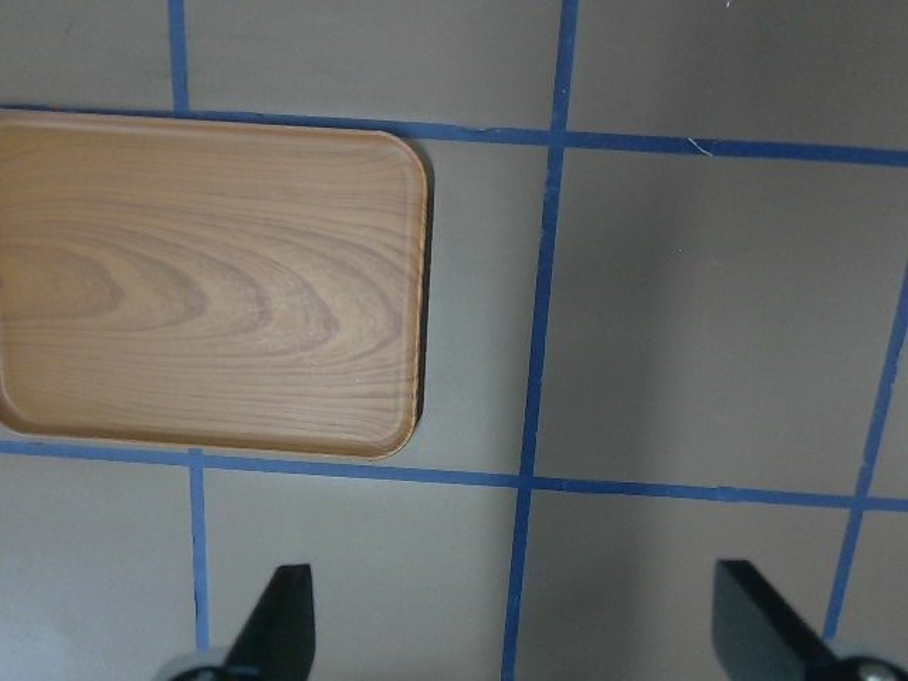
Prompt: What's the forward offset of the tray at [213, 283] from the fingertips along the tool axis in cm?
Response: 30 cm

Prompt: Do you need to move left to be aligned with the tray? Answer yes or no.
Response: Yes

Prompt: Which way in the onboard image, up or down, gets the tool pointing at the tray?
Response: Up

